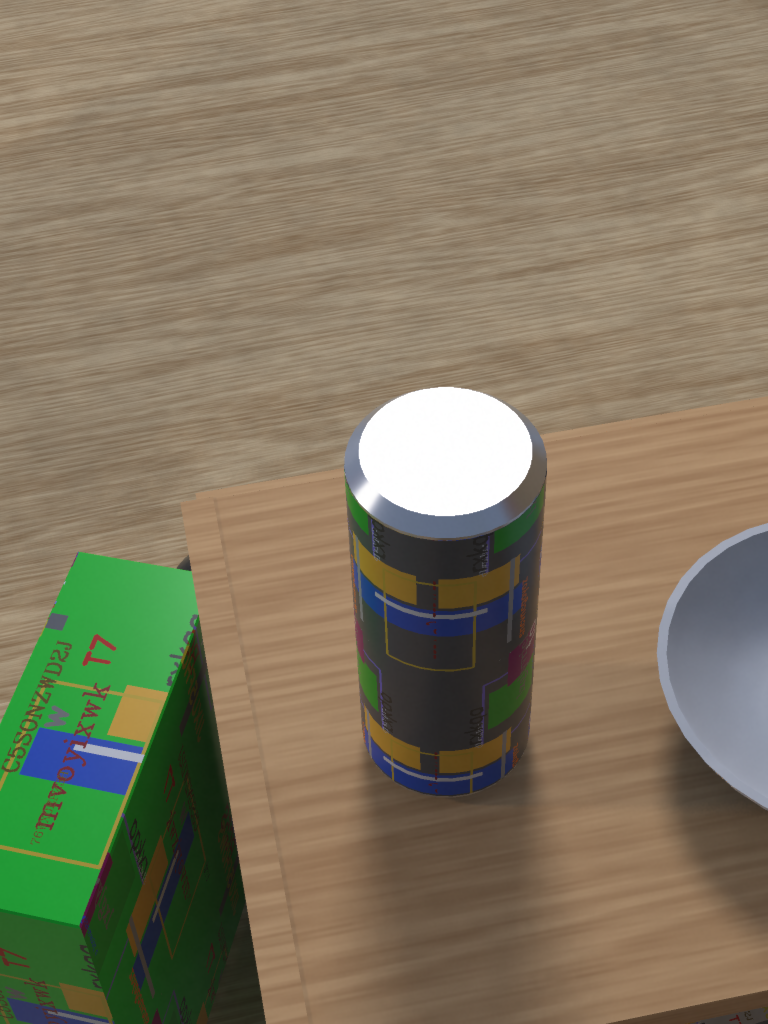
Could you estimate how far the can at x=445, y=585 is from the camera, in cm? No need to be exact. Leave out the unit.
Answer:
44
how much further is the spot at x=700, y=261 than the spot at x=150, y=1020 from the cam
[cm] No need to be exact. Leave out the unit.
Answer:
134
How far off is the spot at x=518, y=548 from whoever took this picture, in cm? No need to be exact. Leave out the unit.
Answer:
44
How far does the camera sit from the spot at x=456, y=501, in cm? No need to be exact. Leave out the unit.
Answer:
43
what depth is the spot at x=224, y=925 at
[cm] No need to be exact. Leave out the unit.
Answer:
80
